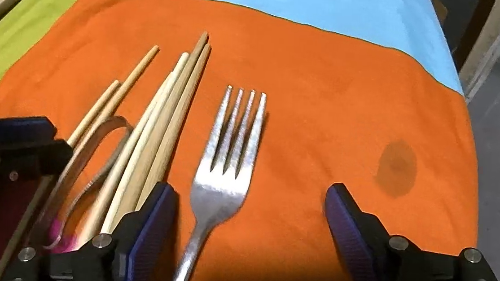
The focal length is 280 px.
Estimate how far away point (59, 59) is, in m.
0.173
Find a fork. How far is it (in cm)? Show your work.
Pixel: (221, 184)
Endpoints: (190, 196), (238, 210)
Apparent size = sqrt((238 - 190)**2 + (210 - 196)**2) = 50 px
Physical size ~ 2.2 cm
Depth = focal length * physical size / apparent size = 280 * 2.2 / 50 = 12.3 cm
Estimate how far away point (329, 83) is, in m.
0.155
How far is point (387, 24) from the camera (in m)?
0.191
